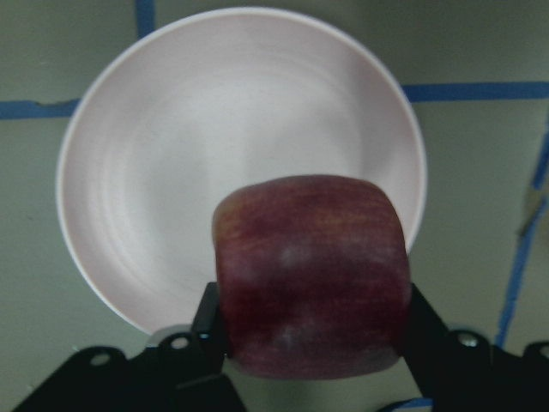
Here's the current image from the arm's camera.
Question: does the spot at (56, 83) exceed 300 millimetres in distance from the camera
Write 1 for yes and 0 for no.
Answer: 0

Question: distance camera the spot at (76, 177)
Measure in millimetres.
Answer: The spot at (76, 177) sits about 208 millimetres away.

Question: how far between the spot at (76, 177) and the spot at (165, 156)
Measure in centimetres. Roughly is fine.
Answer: Roughly 5 centimetres in a straight line.

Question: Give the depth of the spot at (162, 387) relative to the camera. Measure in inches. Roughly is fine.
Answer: About 3 inches from the camera.

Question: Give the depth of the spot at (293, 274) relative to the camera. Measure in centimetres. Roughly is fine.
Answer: It's 12 centimetres away.

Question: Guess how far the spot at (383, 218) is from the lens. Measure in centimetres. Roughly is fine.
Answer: Close to 13 centimetres.

